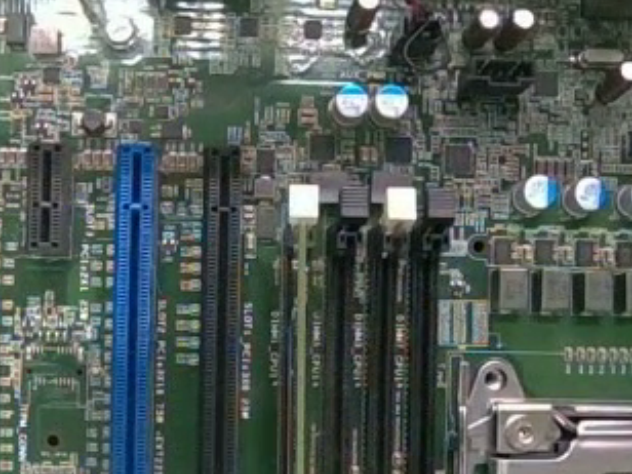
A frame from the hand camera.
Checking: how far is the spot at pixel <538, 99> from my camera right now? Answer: 21 centimetres
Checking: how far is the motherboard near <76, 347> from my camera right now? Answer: 19 centimetres
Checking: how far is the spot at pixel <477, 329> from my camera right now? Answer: 20 centimetres
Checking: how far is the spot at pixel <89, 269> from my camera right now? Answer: 20 centimetres
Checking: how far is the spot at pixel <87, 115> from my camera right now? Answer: 20 centimetres
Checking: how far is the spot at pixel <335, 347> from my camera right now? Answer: 20 centimetres
